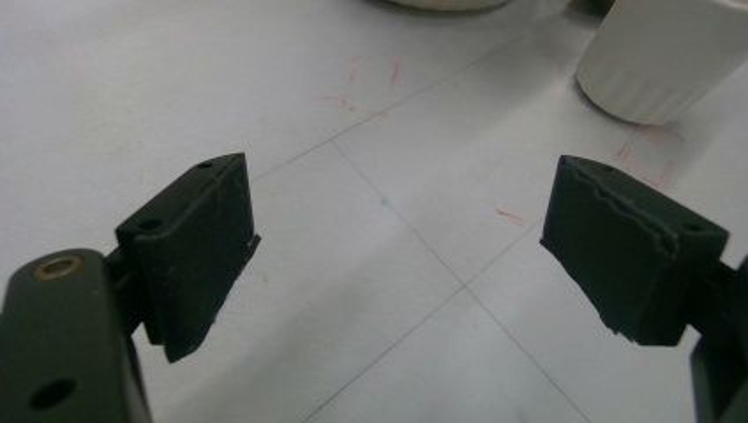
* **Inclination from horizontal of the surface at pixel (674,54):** 86°
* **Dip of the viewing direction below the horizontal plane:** 59°
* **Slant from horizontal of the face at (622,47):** 84°
